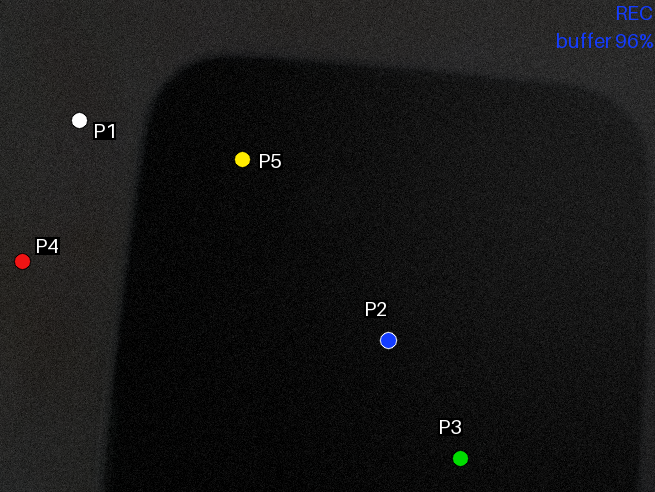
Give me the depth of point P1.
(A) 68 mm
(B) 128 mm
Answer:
B
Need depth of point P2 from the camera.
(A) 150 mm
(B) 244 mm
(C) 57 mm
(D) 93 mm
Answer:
D
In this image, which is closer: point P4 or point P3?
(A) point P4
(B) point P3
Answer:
B
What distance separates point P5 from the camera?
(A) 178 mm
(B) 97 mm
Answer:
B
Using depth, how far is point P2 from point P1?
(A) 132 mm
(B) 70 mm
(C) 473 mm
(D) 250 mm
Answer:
B
